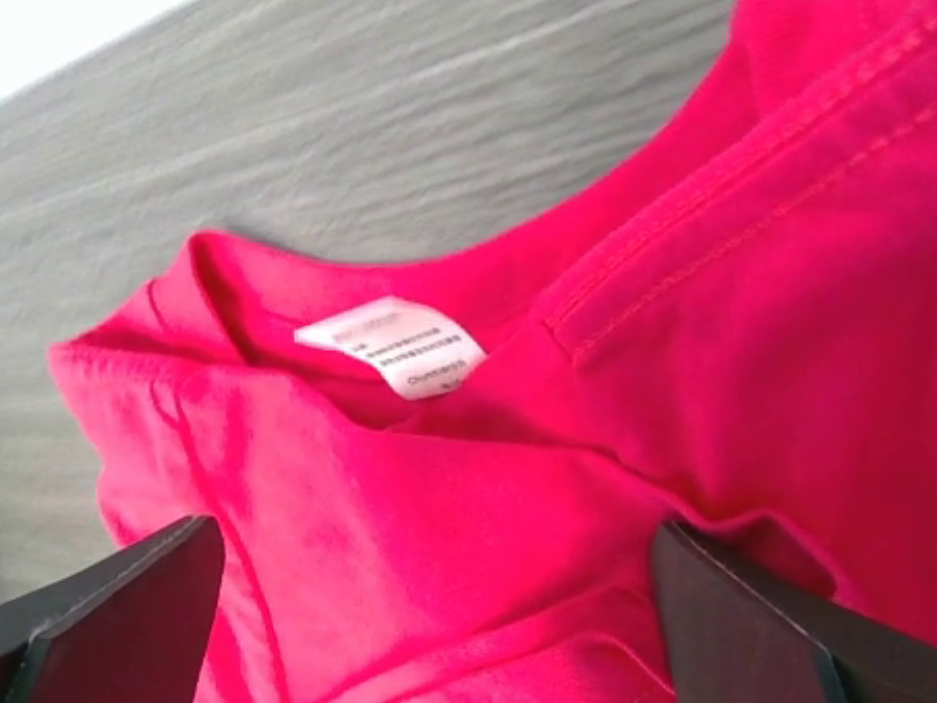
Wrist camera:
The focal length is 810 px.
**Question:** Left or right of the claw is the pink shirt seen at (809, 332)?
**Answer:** right

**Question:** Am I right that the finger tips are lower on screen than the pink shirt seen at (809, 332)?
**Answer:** yes

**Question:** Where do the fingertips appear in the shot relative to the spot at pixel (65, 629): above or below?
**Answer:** above

